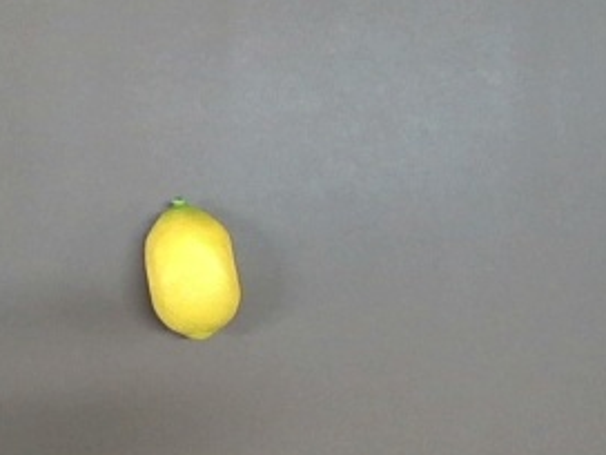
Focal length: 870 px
Question: Suppose someone pokes the lemon so it slides left in the picture; does it go toward the centre or away from the centre of the frame?
Answer: away from the centre

Question: Imagine arms parked at each side of the frame. Which arm, left or right, would need to stretch less to reach the lemon?
Answer: left

